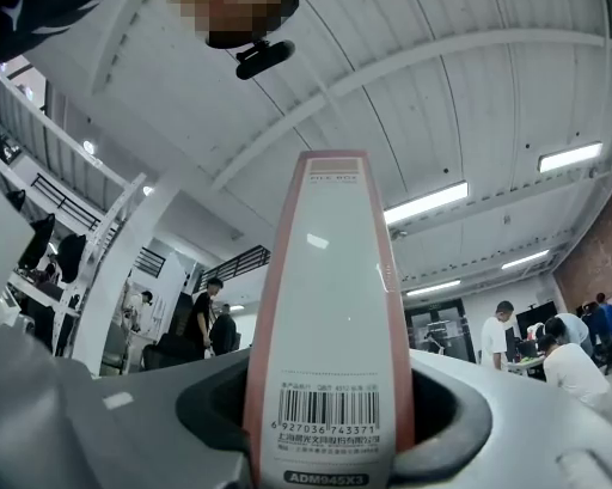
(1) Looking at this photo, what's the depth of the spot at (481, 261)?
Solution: 2898 mm.
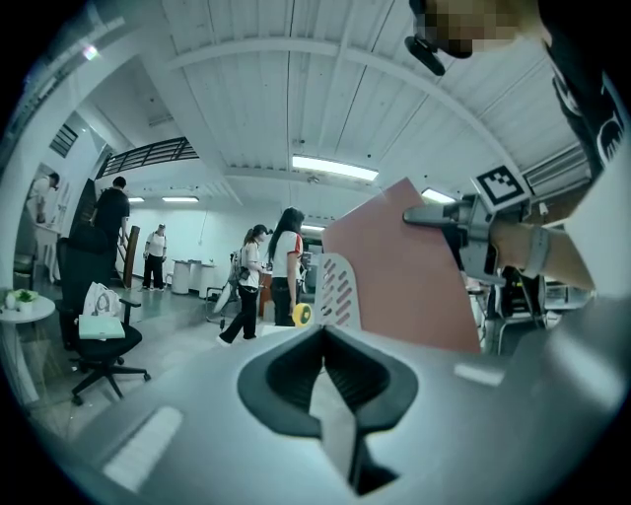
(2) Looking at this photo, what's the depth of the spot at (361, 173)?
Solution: 1883 mm.
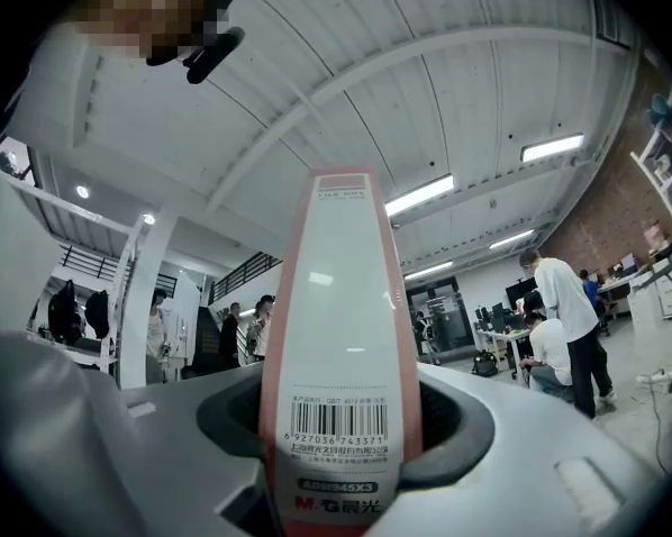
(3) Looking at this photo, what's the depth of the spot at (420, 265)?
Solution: 4083 mm.
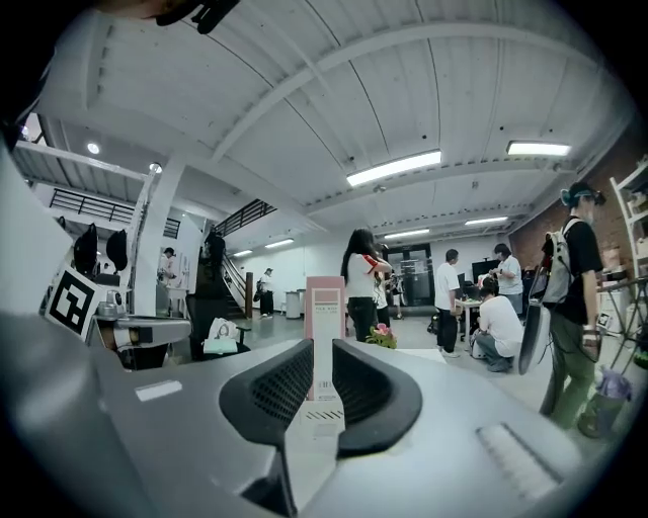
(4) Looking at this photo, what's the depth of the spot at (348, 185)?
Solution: 2591 mm.
